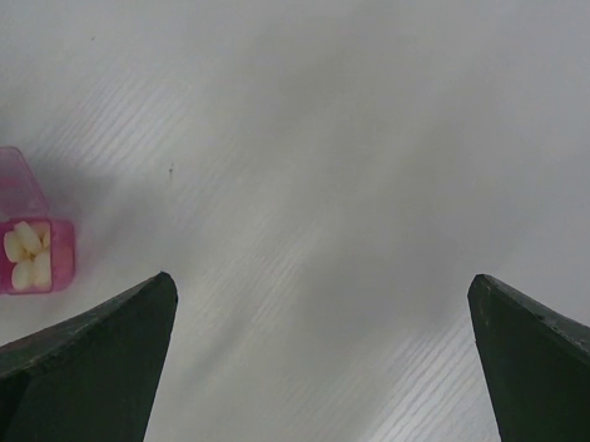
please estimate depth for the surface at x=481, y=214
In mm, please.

248 mm

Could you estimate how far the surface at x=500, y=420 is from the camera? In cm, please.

12.1 cm

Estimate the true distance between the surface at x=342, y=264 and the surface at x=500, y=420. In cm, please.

14.2 cm

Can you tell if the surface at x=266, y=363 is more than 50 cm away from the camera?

No

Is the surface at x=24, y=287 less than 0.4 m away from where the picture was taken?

Yes

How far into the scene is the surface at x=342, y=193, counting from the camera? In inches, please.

10.2 in

